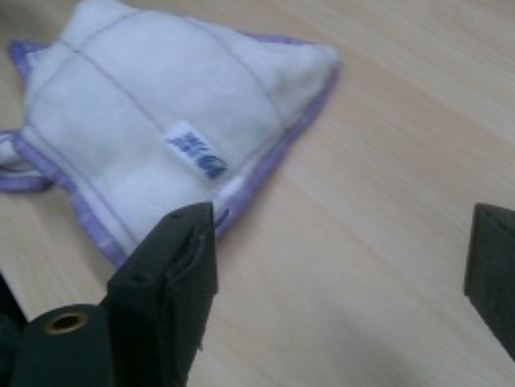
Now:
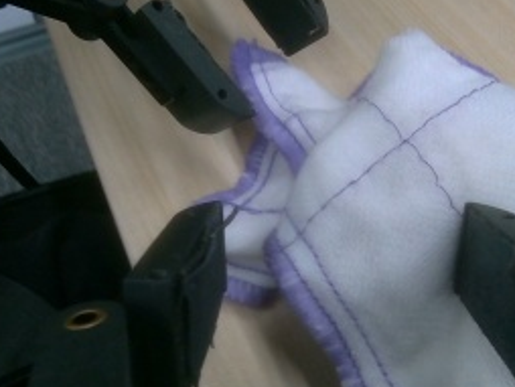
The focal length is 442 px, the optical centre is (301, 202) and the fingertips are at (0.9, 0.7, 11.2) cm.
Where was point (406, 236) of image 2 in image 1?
[81, 100]
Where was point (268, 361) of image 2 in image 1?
[48, 221]
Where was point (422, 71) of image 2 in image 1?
[90, 14]
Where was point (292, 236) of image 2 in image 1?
[23, 124]
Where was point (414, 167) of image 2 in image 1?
[82, 63]
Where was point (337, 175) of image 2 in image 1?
[39, 81]
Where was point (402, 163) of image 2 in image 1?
[75, 63]
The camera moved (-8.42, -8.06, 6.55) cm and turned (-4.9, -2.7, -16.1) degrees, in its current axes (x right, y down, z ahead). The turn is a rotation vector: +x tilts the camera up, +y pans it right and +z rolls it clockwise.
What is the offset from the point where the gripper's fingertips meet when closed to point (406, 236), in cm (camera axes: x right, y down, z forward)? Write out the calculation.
In image 1: (81, 100)
Lens distortion: small
Without the rotation = (81, 100) rotated by (4.9, 2.7, 16.1) degrees = (142, 7)
Parallax in x = 142 − 406 = -264 px
Pixels from centre = 142 − 301 = -159 px
Depth = (focal length × move right − pixels from centre × move ahead) / parallax = (442 × (-8.42) − (-159) × 6.55) / (-264) = (-3721.64 − (-1041.45)) / (-264) = -2680.19 / (-264) = 10.2 cm
Right of the camera = (x − centre x) × depth / focal length = (406 − 301) × 10.2 / 442 = 2.4 cm
Down from the camera = (y − centre y) × depth / focal length = (236 − 202) × 10.2 / 442 = 0.8 cm
From the fingertips = (right, down, depth) − fingertips = (2.4, 0.8, 10.2) − (0.9, 0.7, 11.2) = (1.5, 0.1, -1.0) cm
If I closed now, would that point be between the fingertips? yes
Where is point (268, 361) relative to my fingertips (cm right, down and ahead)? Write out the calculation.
In image 1: (48, 221)
Lens distortion: small
Without the rotation = (48, 221) rotated by (4.9, 2.7, 16.1) degrees = (83, 117)
Parallax in y = 117 − 361 = -244 px
Pixels from centre = 117 − 202 = -85 px
Depth = (focal length × move down − pixels from centre × move ahead) / parallax = (442 × (-8.06) − (-85) × 6.55) / (-244) = (-3562.52 − (-556.75)) / (-244) = -3005.77 / (-244) = 12.3 cm
Right of the camera = (x − centre x) × depth / focal length = (268 − 301) × 12.3 / 442 = -0.9 cm
Down from the camera = (y − centre y) × depth / focal length = (361 − 202) × 12.3 / 442 = 4.4 cm
From the fingertips = (right, down, depth) − fingertips = (-0.9, 4.4, 12.3) − (0.9, 0.7, 11.2) = (-1.8, 3.7, 1.1) cm
If I closed now, would that point be between the fingertips? no
